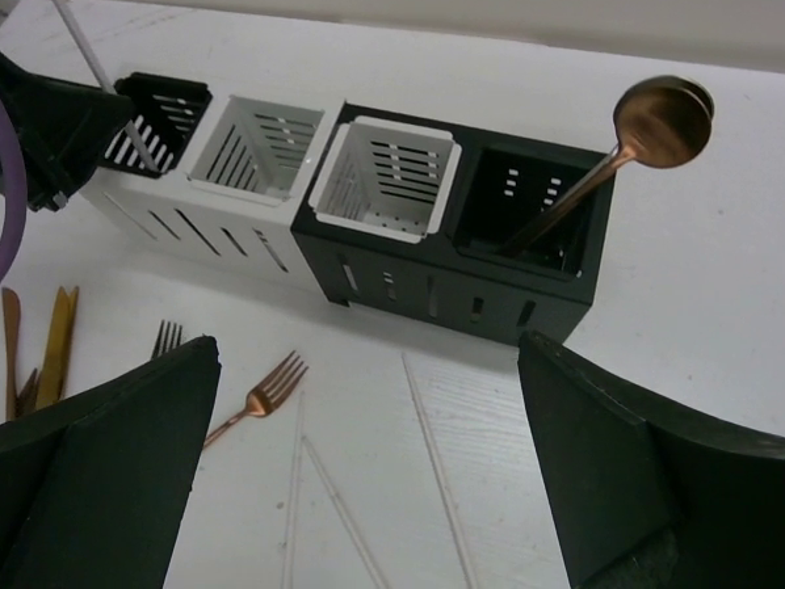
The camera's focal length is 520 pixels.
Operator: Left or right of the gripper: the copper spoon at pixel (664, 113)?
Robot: right
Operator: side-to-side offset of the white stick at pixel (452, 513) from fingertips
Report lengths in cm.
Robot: right 5.3
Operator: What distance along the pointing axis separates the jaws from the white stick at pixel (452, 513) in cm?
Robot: 2.7
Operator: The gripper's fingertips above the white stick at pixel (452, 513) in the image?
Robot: yes
